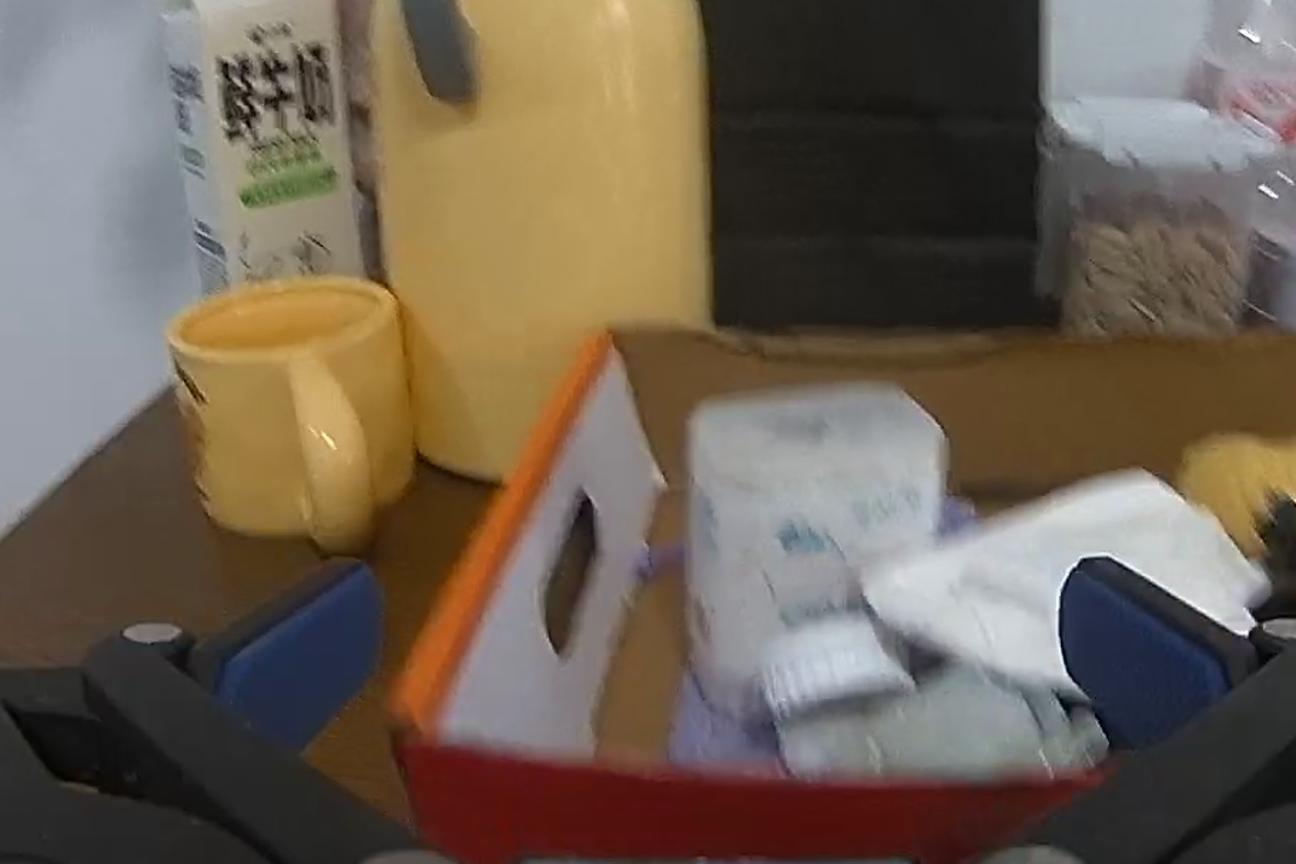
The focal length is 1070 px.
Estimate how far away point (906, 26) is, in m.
0.509
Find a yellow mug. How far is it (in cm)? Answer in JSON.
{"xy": [290, 372], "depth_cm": 35.6}
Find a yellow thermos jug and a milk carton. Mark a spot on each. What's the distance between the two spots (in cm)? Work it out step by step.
Yellow thermos jug: pixel (535, 24), depth ~ 37.5 cm
Milk carton: pixel (250, 6), depth ~ 45.0 cm
Difference across the image ~ 15.7 cm
Depth difference = 45.0 - 37.5 = 7.5 cm
Straight-line distance = sqrt(difference across the image**2 + depth difference**2) = sqrt(15.7**2 + 7.5**2) = 17.4 cm
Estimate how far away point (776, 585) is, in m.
0.263
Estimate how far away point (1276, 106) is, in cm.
57.3
